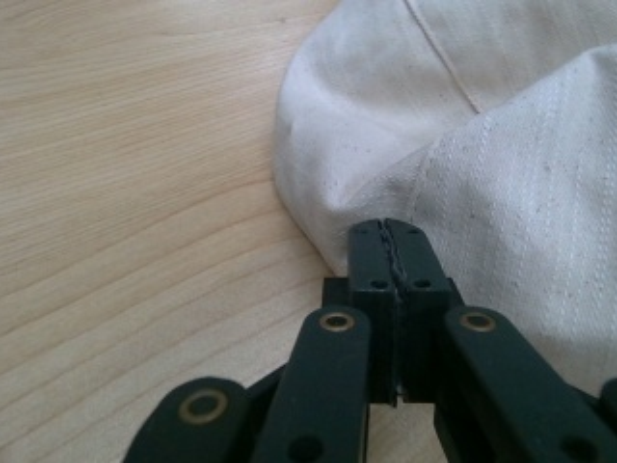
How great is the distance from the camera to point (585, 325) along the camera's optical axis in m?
0.08

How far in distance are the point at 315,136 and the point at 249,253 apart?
0.04 metres

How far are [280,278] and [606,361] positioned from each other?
0.286 feet

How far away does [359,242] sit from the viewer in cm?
9.5

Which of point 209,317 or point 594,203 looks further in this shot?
point 209,317

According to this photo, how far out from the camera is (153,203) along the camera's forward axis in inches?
5.70

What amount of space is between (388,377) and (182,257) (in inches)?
3.16

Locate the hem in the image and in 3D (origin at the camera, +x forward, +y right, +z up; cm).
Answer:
(411,191), at (10.3, 2.6, 1.0)

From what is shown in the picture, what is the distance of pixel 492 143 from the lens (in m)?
0.09

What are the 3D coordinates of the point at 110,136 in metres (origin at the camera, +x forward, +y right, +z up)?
(0.160, -0.073, 0.035)

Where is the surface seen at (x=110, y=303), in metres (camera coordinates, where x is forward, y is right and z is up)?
(0.124, -0.056, -0.021)

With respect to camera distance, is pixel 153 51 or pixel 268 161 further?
pixel 153 51

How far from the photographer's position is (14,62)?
0.590 ft

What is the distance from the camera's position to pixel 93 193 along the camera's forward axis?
0.14 metres

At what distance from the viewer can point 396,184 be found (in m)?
0.10

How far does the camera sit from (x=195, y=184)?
0.15 m

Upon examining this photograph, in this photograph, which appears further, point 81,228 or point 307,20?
point 307,20

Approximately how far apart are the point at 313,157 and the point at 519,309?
70mm
